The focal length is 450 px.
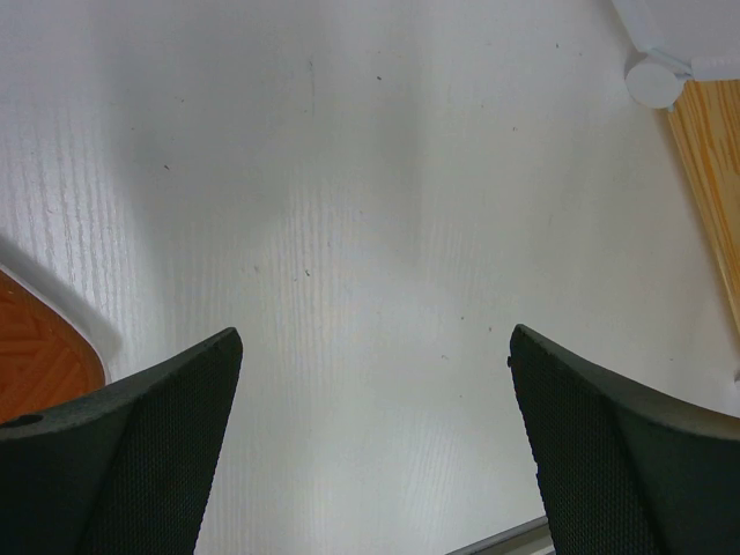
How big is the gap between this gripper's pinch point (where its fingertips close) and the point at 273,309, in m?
0.119

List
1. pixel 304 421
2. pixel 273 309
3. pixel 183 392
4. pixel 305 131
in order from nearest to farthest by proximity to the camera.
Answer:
pixel 183 392, pixel 305 131, pixel 273 309, pixel 304 421

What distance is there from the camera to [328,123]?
0.237 metres

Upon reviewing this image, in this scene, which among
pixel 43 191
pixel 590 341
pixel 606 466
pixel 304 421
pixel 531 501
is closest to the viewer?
pixel 606 466

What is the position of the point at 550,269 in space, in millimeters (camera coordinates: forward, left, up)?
(339, -131, 7)

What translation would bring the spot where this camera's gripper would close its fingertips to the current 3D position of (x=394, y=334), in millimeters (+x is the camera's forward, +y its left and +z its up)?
(146, -14, -17)

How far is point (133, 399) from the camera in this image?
8.7 centimetres

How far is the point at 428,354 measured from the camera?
1.025 ft

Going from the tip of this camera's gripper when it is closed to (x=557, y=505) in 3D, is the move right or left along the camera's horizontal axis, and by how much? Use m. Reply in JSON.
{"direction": "right", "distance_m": 0.046}

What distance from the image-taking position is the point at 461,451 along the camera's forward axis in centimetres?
35.6

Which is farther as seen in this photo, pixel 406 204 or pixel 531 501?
pixel 531 501

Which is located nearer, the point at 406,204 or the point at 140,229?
the point at 140,229

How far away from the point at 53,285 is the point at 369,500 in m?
0.246

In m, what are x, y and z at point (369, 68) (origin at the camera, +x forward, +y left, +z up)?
(0.238, 0.004, 0.111)

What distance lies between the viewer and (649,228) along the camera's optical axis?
1.233 ft

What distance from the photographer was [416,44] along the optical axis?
245 mm

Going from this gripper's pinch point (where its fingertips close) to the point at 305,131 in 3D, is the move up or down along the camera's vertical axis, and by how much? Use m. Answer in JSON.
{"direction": "up", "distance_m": 0.095}

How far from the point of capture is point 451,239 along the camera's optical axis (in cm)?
29.2

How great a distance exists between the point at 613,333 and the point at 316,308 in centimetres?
27.9

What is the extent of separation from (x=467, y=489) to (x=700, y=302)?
29.7 centimetres

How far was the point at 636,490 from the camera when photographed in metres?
0.075

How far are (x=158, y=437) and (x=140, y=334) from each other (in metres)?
0.151

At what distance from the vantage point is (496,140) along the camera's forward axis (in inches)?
11.23

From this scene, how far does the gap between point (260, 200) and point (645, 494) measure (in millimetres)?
205

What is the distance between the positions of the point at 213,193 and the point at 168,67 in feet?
0.191

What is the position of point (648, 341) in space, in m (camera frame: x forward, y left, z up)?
(0.424, -0.256, -0.059)

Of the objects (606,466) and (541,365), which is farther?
(541,365)
